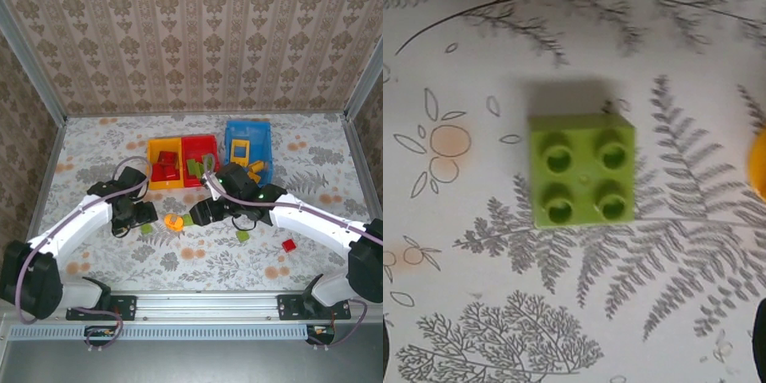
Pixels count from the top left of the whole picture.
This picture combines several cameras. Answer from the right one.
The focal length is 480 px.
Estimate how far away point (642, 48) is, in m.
0.155
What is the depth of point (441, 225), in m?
0.163
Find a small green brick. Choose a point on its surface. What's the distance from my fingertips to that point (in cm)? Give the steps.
Where the fingertips would meet: at (569, 323), depth ≈ 9.4 cm
Small green brick: at (581, 170), depth ≈ 14.2 cm
Ahead = object depth - fingertip depth = 14.2 - 9.4 = 4.8 cm
Right of the fingertips ≈ 0.4 cm
Down from the fingertips ≈ -2.8 cm
Distance = sqrt(ahead^2 + right^2 + down^2) = sqrt(4.8^2 + 0.4^2 + (-2.8)^2) = 5.6 cm
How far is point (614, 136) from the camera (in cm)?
14.2
